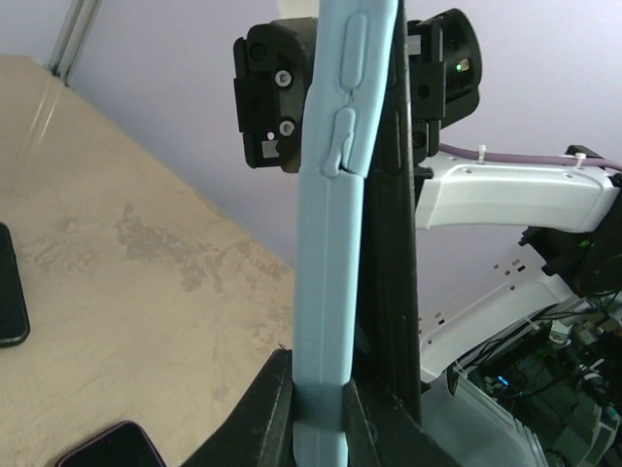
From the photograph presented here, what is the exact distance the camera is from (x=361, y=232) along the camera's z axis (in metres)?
0.08

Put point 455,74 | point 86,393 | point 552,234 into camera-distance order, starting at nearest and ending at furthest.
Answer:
1. point 455,74
2. point 86,393
3. point 552,234

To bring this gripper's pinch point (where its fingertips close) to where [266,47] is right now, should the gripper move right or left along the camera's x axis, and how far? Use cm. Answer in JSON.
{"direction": "left", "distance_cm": 2.2}

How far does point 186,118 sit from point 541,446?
1129 millimetres

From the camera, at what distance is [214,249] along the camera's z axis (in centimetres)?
63.0

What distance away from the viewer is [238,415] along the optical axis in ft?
0.20

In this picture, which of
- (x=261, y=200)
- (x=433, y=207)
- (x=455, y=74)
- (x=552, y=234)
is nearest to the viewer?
(x=455, y=74)

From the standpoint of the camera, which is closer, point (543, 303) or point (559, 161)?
point (559, 161)

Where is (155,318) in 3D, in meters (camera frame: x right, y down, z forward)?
(-0.191, 0.102, 0.459)

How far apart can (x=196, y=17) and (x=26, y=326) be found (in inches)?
22.75

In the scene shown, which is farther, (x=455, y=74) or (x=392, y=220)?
(x=455, y=74)

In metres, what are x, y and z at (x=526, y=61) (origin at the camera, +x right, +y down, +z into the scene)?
(0.345, -0.279, 0.606)

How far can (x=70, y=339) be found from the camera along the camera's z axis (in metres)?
0.38

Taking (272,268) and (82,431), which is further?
(272,268)

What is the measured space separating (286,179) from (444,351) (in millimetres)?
449

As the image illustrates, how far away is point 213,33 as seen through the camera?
0.68m

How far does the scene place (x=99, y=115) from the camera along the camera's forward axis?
695 millimetres

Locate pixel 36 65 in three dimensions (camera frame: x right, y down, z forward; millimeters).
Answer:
(-499, -305, 679)

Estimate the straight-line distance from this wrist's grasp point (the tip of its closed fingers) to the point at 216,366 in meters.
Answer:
0.41

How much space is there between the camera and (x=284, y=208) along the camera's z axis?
2.548 ft

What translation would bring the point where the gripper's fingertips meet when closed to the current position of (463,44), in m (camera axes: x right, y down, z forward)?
(0.094, -0.154, 0.143)

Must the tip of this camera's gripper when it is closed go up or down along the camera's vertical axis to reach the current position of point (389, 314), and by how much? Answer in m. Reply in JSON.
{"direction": "up", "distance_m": 0.017}

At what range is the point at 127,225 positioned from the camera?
21.33 inches

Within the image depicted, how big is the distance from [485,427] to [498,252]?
37.4 cm

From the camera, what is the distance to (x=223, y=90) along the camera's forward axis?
28.05 inches

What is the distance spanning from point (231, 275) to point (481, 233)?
0.48m

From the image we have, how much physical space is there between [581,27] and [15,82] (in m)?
0.90
